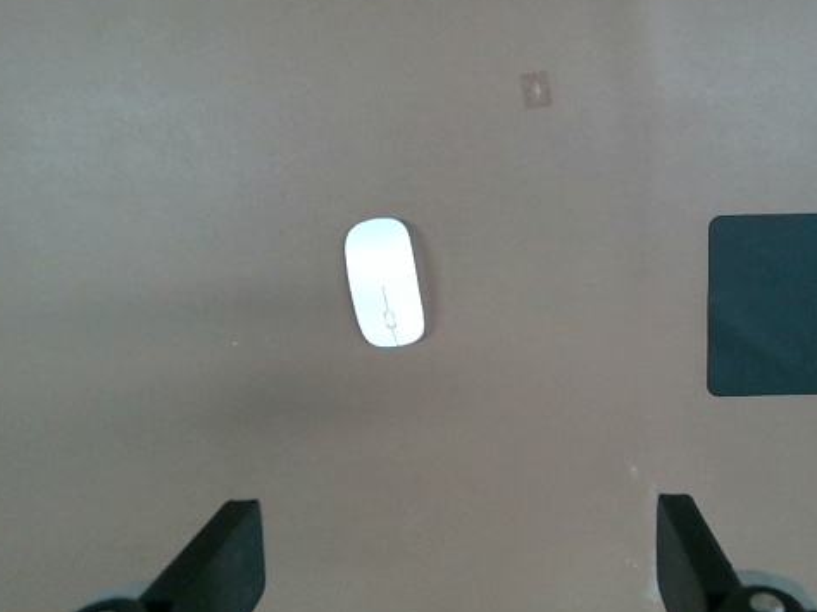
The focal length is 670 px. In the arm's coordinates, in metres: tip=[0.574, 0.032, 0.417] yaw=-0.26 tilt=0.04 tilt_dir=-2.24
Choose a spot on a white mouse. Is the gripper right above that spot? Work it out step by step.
White mouse: at (383, 276)
Going straight down, the gripper lands at: (502, 266)
Error right in the image ~ -0.103 m
Error up in the image ~ -0.007 m
Image right, in the arm's axes = (cos(yaw), sin(yaw)) = (cos(-0.26), sin(-0.26)) = (0.966, -0.257)
Image up, in the arm's axes = (-sin(yaw), cos(yaw)) = (0.257, 0.966)
Move = error right * image right + error up * image up = -0.103 * (0.966, -0.257) + (-0.007) * (0.257, 0.966) = (-0.101, 0.020) m
Goal = tip + move = (0.574, 0.032) + (-0.101, 0.020) = (0.473, 0.052) m
Length of the move = sqrt((-0.101)**2 + 0.020**2) = 0.103 m
Lined up (within 0.02 m)? 0.103 >= 0.02, so no
